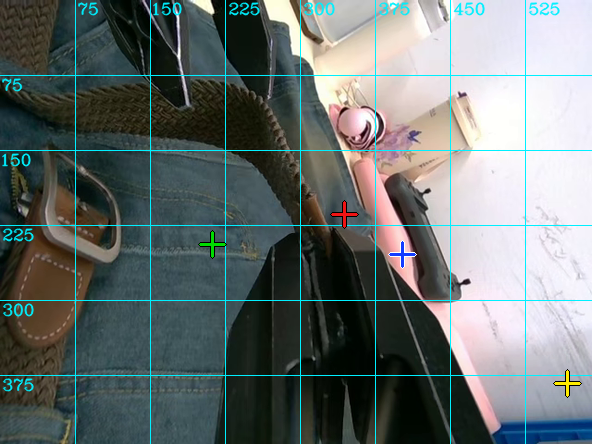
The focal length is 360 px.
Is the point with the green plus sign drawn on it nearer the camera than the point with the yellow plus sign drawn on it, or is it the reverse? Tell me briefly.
The point with the green plus sign drawn on it is the nearer one.
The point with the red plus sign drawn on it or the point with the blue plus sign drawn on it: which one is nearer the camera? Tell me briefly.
The point with the red plus sign drawn on it is in front.
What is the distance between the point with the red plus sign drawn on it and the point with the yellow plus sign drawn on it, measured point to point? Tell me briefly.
About 41.1 centimetres.
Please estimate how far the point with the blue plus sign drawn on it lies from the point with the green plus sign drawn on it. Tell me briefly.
They're about 36.6 centimetres apart.
